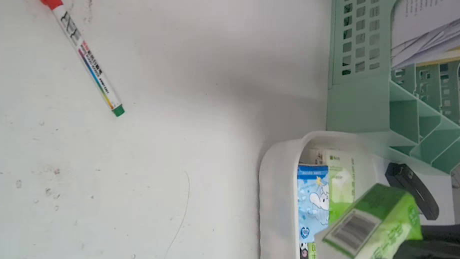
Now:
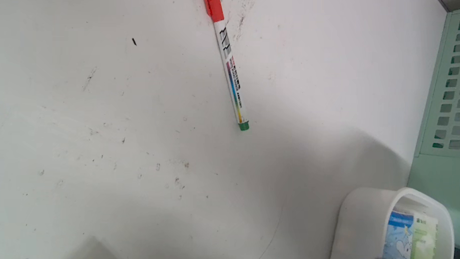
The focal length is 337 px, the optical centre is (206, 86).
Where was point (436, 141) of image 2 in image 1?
[344, 68]
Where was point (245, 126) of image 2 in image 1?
[120, 110]
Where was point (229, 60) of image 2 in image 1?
[81, 46]
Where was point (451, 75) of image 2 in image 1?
[347, 0]
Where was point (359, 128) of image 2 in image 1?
[261, 78]
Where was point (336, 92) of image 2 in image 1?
[226, 49]
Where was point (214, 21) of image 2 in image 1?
[52, 8]
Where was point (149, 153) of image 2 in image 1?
[2, 173]
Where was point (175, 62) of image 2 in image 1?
[12, 65]
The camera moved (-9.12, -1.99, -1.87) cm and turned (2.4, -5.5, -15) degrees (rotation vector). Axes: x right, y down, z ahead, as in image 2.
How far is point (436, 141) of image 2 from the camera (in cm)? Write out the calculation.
Match in image 1: (344, 68)
Lens distortion: small
With the camera's turn undone = (344, 68) rotated by (-2.4, 5.5, 15) degrees = (381, 124)
Parallax in x = 381 - 436 = -55 px
Pixels from centre = 381 - 206 = 175 px
Depth = (focal length · move right - pixels from centre · move ahead) / parallax = (337 · (-9.12) - 175 · (-1.87)) / (-55) = (-3073.44 - (-327.25)) / (-55) = -2746.19 / (-55) = 49.9 cm
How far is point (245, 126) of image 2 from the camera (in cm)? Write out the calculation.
Match in image 1: (120, 110)
Lens distortion: small
With the camera's turn undone = (120, 110) rotated by (-2.4, 5.5, 15) degrees = (148, 105)
Parallax in x = 148 - 245 = -97 px
Pixels from centre = 148 - 206 = -58 px
Depth = (focal length · move right - pixels from centre · move ahead) / parallax = (337 · (-9.12) - (-58) · (-1.87)) / (-97) = (-3073.44 - 108.46) / (-97) = -3181.9 / (-97) = 32.8 cm
